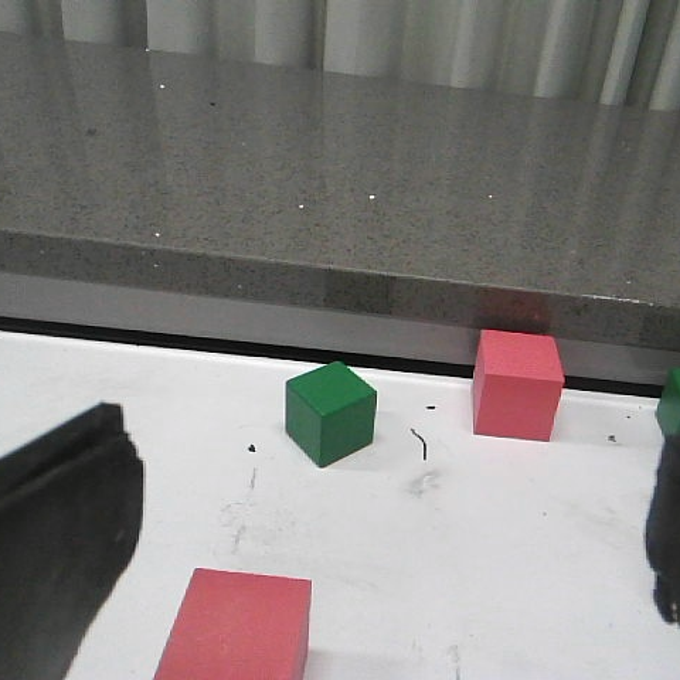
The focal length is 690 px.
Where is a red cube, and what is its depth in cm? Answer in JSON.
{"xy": [517, 383], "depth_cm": 50.9}
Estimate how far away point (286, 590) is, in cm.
33.9
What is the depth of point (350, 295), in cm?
56.3
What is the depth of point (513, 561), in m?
0.44
